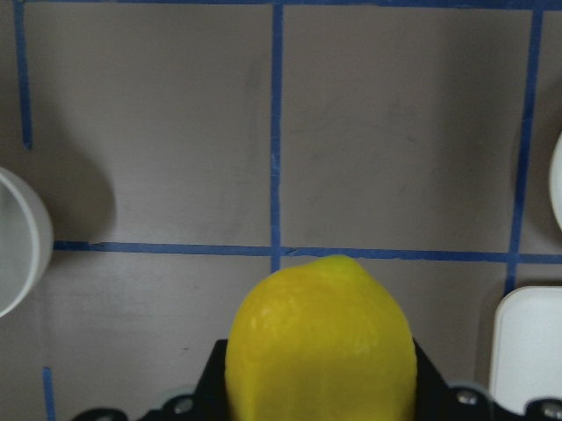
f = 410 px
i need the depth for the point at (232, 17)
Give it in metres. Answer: 0.378 m
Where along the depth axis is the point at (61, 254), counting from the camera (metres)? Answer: 0.422 m
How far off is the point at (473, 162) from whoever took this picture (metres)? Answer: 0.394 m
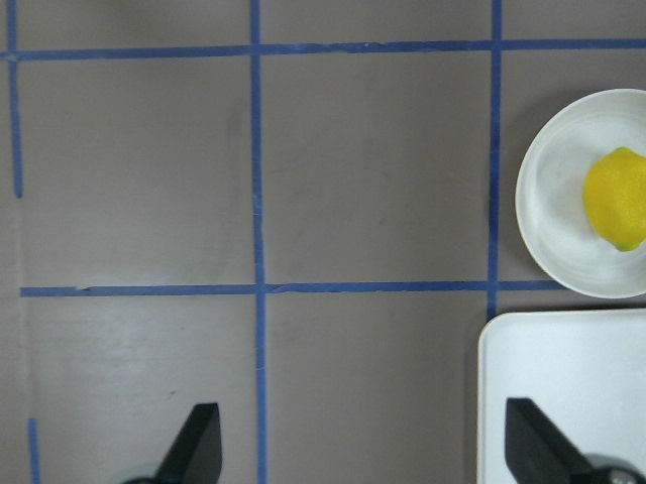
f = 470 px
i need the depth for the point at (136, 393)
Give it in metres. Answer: 0.500 m
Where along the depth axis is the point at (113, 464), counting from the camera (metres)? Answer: 0.508 m
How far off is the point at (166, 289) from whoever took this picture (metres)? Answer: 0.489 m
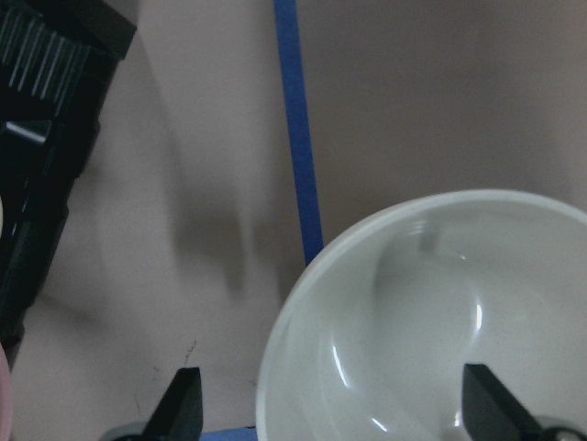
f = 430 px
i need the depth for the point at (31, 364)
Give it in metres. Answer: 0.212 m
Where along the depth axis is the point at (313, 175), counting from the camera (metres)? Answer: 0.201 m
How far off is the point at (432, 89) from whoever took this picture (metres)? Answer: 0.198 m
